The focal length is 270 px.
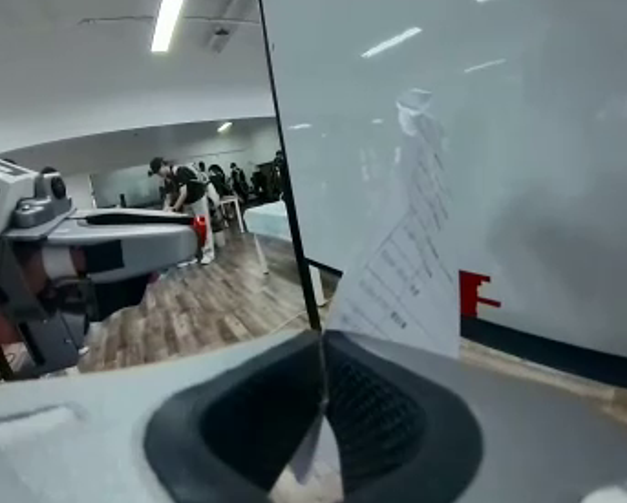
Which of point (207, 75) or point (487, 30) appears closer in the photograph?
point (487, 30)

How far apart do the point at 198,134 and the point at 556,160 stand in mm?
5297

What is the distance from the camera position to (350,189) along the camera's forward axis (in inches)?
23.96

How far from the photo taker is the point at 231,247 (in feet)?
14.964

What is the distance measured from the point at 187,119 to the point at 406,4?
4.408 m

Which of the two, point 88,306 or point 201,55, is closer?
point 88,306

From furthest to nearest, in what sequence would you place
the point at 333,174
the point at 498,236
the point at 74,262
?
the point at 333,174, the point at 498,236, the point at 74,262

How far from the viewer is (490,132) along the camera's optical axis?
0.309 meters

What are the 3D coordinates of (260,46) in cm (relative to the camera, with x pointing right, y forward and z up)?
(-95.8, 386.5, 345.6)

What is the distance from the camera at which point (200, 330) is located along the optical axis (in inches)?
87.86

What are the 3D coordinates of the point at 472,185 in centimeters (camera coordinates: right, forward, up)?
(23.3, 36.0, 8.9)

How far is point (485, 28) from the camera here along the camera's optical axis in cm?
24.9

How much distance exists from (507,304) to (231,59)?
16.139 feet

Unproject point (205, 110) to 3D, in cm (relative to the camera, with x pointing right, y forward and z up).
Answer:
(-176.6, 388.1, 219.0)

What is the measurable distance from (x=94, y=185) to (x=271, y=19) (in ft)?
16.282

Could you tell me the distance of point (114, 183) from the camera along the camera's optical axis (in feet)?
13.616

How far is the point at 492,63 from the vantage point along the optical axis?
10.45 inches

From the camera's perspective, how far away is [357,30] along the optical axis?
419 millimetres

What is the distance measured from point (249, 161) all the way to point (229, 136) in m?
0.627

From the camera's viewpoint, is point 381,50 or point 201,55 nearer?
point 381,50

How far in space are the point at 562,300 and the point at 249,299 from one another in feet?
8.465

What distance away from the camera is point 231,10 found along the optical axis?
9.141 ft

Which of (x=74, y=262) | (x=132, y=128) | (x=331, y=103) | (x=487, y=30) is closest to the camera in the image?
(x=74, y=262)
